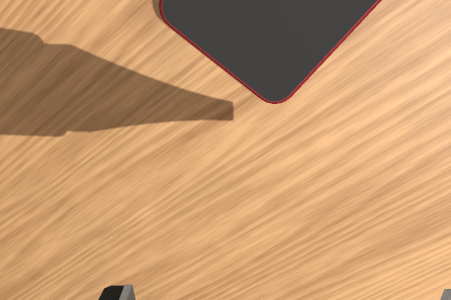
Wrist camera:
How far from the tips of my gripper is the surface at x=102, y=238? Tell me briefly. It measures 17.6 centimeters.
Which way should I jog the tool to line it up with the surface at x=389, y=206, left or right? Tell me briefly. Easy: right.
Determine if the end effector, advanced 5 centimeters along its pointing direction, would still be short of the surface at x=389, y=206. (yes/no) yes
